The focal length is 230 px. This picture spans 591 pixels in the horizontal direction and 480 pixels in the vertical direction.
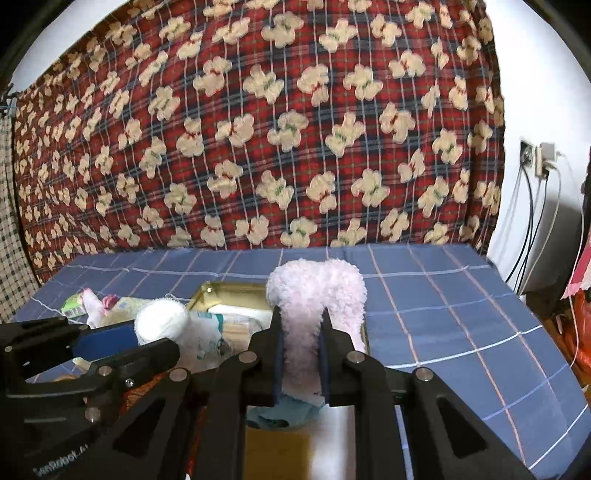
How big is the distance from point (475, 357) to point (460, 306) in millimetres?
100

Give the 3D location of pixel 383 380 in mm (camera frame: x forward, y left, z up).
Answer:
(64, -29, -42)

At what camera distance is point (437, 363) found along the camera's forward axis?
0.20 m

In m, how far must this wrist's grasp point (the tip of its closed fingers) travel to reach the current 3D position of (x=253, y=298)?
0.17

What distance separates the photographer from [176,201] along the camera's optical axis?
0.42 m

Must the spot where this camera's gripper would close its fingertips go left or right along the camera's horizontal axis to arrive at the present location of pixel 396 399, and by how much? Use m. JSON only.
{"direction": "right", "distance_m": 0.034}

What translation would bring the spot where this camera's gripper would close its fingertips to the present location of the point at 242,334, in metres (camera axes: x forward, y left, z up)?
(0.069, 0.053, -0.038)

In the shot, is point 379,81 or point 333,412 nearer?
point 333,412

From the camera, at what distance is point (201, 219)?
1.460 feet

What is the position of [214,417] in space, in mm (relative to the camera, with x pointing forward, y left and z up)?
(48, 23, -45)

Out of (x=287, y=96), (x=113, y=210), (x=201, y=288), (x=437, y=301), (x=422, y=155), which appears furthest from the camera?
(x=113, y=210)

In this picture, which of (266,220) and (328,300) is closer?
(328,300)

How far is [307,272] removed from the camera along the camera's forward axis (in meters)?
0.12

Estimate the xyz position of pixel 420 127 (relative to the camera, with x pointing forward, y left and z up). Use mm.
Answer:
(340, -236, 244)

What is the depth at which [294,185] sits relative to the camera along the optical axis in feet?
1.38

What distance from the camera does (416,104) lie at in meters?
0.32

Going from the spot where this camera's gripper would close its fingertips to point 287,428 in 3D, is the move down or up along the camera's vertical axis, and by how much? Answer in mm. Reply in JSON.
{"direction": "down", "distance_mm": 82}

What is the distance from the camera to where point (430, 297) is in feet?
1.00

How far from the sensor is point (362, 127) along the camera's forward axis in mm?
358

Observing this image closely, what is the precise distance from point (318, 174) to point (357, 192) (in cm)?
8.4

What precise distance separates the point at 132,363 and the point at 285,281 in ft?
0.29

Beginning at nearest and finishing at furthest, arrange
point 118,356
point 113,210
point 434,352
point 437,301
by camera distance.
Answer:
point 118,356 → point 434,352 → point 437,301 → point 113,210

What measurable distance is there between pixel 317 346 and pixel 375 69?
45.5cm

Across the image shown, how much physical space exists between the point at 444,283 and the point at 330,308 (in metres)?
0.32

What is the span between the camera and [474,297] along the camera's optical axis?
0.934ft

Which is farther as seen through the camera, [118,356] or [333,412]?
[333,412]

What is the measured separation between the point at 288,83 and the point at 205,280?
381 mm
